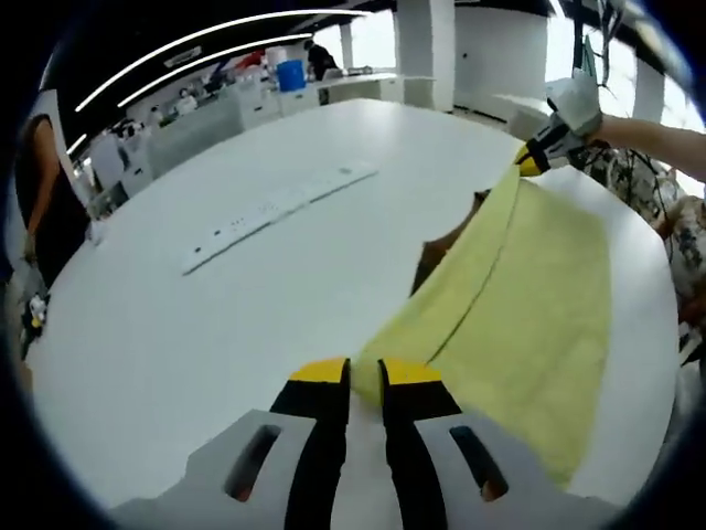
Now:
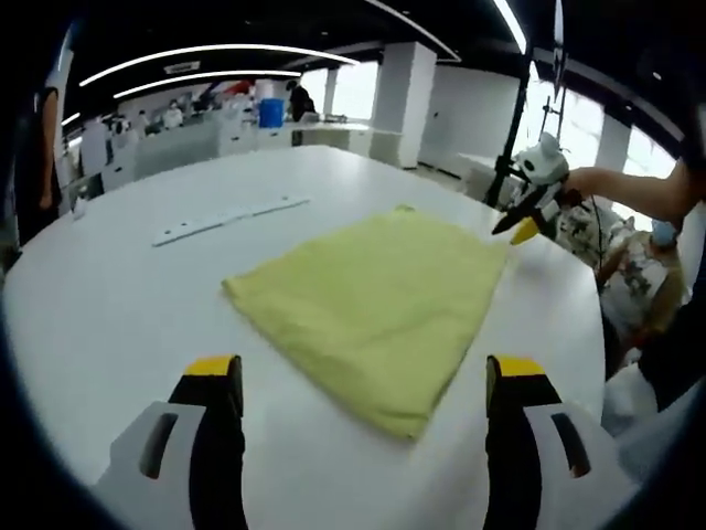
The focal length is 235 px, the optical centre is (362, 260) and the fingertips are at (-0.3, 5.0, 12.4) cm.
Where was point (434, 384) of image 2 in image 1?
[581, 431]
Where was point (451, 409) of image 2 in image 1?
[597, 456]
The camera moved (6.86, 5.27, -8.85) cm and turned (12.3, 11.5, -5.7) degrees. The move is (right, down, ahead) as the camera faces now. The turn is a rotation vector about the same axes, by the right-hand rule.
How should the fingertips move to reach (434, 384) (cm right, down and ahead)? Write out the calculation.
Match in image 1: (581, 431)
Lens distortion: too large to triangulate
Depth by eye ≈ 16.1 cm
Right of the camera ≈ 5.7 cm
Down from the camera ≈ 9.9 cm
Offset = (right, down, depth) - fingertips = (5.7, 9.9, 16.1) - (-0.3, 5.0, 12.4) = (6.0, 4.9, 3.7) cm
Between the fingers? no
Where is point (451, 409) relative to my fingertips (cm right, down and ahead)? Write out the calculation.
Match in image 1: (597, 456)
Lens distortion: too large to triangulate
Depth by eye ≈ 14.4 cm
Right of the camera ≈ 6.8 cm
Down from the camera ≈ 11.4 cm
Offset = (right, down, depth) - fingertips = (6.8, 11.4, 14.4) - (-0.3, 5.0, 12.4) = (7.1, 6.4, 2.0) cm
Between the fingers? no
